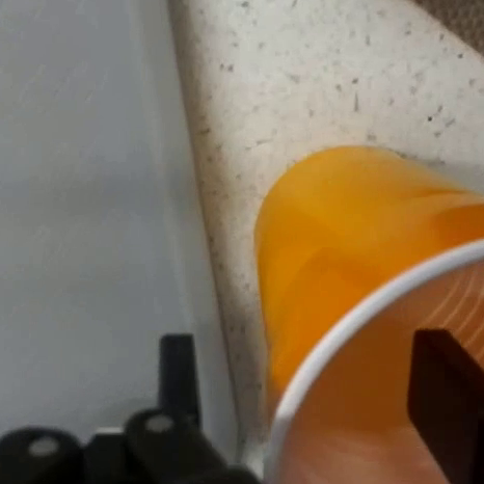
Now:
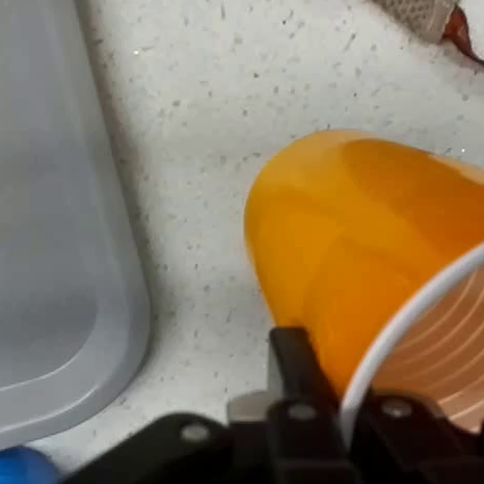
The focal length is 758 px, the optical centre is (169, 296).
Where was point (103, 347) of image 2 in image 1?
hidden
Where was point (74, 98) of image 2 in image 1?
[170, 196]
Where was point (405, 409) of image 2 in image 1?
on the gripper
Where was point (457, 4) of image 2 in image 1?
out of view
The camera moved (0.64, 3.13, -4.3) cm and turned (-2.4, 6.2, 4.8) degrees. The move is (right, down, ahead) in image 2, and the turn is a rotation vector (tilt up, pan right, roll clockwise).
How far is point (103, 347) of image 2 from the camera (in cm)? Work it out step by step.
In image 1: hidden, so can't triangulate
Depth by eye: about 32.0 cm
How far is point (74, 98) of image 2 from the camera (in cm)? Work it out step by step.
In image 1: (170, 196)
Lens distortion: small
Without the rotation = (170, 196) rotated by (2.4, -6.2, -4.8) degrees = (78, 166)
Disparity in y = 166 - 98 = 68 px
Pixels from centre = 166 - 296 = -130 px
Depth = (focal length * move down - pixels from centre * move ahead) / disparity = (758 * 3.13 - (-130) * (-4.3)) / 68 = (2372.54 - 559) / 68 = 1813.54 / 68 = 26.7 cm
